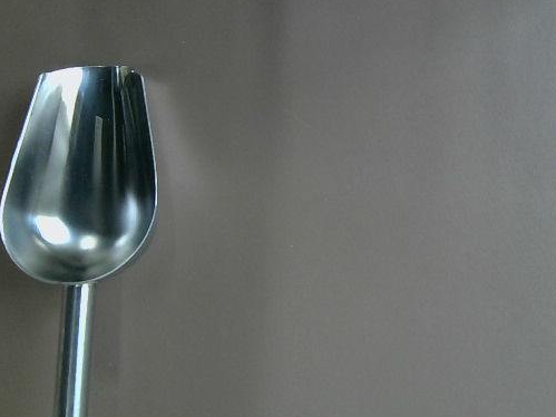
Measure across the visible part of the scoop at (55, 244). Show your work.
Real size ≈ 7.7 cm
Opposite edges: (0, 229), (126, 264)
Size in the image = √((126 − 0)² + (264 − 229)²) = 131 px
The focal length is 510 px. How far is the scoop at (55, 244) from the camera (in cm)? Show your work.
Depth = focal length × real size ÷ size in the image = 510 × 7.7 ÷ 131 = 30.0 cm
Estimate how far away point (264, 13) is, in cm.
35.7
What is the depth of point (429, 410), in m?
0.35
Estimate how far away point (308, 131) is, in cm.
35.4
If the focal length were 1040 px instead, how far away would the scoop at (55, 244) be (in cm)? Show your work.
Depth = focal length × real size ÷ size in the image = 1040 × 7.7 ÷ 131 = 61.1 cm
